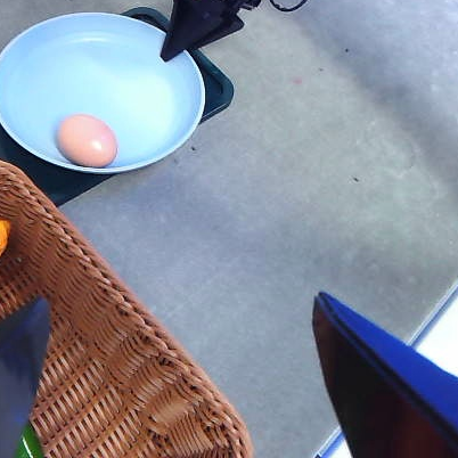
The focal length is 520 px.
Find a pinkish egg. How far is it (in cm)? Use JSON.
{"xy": [87, 141], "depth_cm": 45.1}
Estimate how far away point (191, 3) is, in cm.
50.4
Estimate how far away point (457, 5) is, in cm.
71.8
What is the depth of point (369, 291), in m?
0.46
